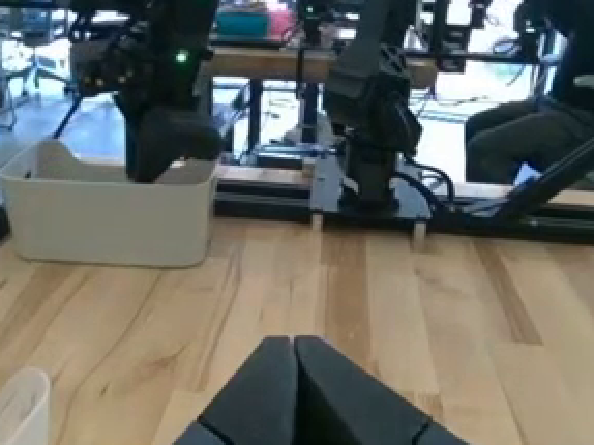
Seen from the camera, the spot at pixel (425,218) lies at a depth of 28.1in.
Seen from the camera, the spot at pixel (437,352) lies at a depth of 20.1in.
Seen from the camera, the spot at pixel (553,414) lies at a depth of 17.6in.
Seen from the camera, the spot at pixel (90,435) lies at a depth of 15.5in.
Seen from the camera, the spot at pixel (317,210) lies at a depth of 28.5in.
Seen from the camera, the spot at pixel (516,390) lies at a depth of 18.5in.
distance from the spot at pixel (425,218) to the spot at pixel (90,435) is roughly 17.0in
